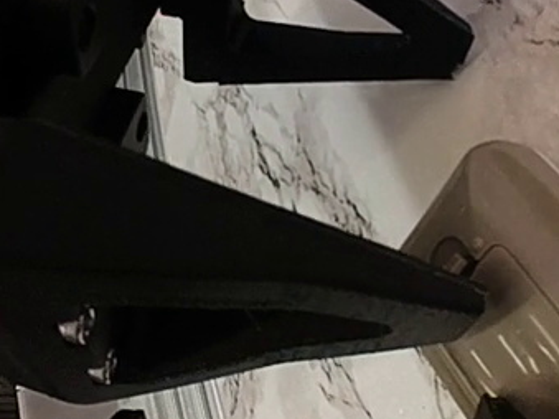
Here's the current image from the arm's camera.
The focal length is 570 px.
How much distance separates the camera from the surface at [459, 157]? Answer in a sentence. The z-distance from the camera to the surface at [459, 157] is 13.5 cm.
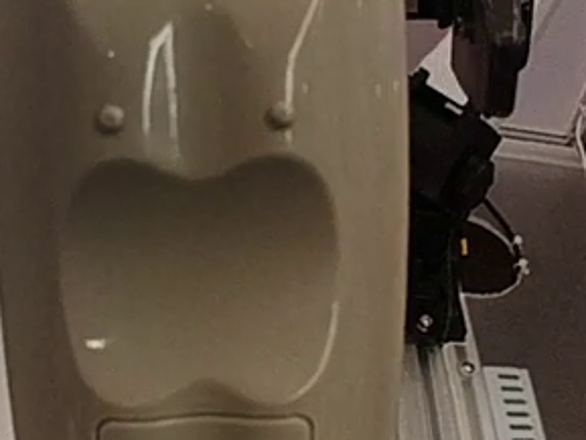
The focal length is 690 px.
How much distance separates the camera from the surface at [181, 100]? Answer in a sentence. The z-distance from the camera to the surface at [181, 100] is 6.8 cm.
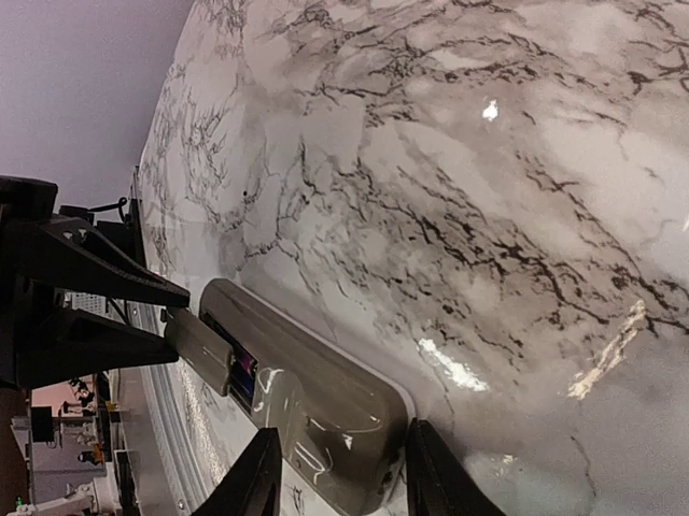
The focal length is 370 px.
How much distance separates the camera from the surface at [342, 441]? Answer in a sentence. The z-distance from the camera to the surface at [342, 441] is 9.7 cm.
